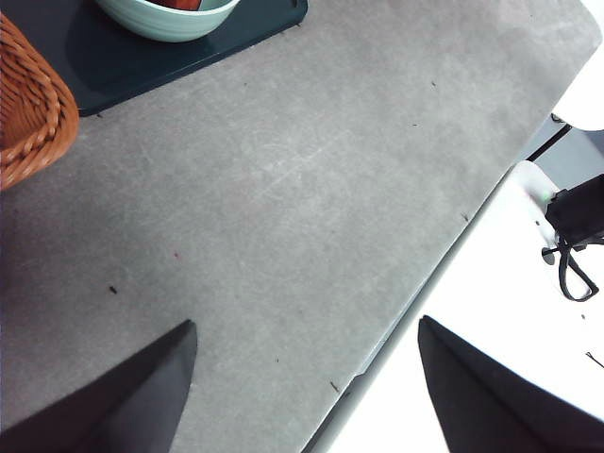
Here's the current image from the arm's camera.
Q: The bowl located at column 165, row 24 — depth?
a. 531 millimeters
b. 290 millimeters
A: b
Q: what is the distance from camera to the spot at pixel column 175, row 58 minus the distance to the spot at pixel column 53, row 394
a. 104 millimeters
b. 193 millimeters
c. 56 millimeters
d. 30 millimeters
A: a
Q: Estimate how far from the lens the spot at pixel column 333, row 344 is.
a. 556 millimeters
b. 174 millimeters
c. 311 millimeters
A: c
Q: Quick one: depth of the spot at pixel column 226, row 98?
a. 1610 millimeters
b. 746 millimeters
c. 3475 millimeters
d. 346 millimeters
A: d
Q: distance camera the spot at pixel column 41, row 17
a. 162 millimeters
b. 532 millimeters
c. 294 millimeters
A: c
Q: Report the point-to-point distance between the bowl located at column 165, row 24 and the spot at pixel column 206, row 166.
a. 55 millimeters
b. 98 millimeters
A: b
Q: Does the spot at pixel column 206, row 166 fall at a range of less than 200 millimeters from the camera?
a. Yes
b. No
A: b
